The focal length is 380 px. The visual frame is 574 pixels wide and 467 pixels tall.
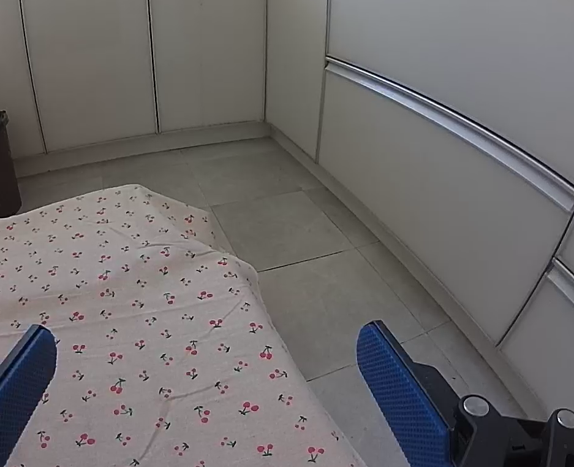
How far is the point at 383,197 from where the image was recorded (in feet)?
2.886

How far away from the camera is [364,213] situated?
102.2 centimetres

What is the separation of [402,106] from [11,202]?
1089mm

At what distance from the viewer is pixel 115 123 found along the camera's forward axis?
1141 mm

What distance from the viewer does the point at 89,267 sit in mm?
430

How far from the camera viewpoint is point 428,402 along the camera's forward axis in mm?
78

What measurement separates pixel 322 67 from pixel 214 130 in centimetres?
52.6

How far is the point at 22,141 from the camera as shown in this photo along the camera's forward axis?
3.297ft

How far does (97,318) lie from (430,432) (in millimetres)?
392

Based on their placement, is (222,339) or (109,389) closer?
(109,389)

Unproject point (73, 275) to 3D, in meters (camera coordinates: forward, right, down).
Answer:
(0.413, -0.263, 0.055)

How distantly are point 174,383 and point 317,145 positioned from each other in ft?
2.938

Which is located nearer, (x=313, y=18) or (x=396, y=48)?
(x=396, y=48)

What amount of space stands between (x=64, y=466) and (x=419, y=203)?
75.4 cm

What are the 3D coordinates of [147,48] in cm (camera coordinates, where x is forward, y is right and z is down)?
(104.3, -42.1, -59.6)

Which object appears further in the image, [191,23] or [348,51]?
[191,23]

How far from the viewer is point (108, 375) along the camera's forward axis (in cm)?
32.3

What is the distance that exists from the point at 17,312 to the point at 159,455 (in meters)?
0.248

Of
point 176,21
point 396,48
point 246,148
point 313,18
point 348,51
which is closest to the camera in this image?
point 396,48

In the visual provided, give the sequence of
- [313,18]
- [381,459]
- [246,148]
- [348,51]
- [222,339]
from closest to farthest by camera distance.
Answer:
1. [222,339]
2. [381,459]
3. [348,51]
4. [313,18]
5. [246,148]

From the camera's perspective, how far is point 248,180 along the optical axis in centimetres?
119.2

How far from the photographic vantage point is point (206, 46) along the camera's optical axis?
1.129 meters

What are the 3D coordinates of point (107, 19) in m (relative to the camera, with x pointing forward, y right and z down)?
(0.929, -0.520, -0.666)
